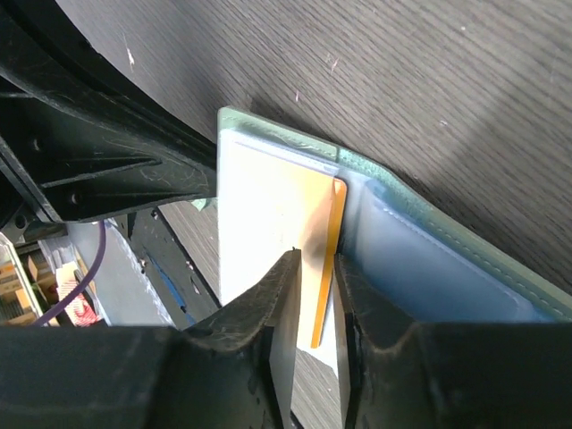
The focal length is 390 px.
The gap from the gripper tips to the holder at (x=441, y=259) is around 53 mm.
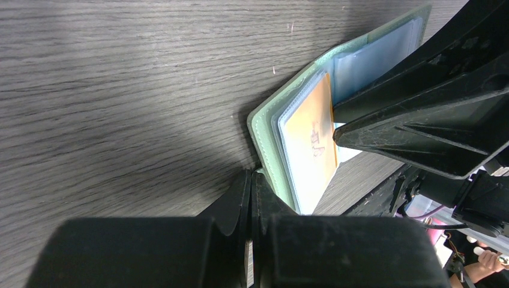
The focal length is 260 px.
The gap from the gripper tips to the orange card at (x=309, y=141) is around 46 mm.
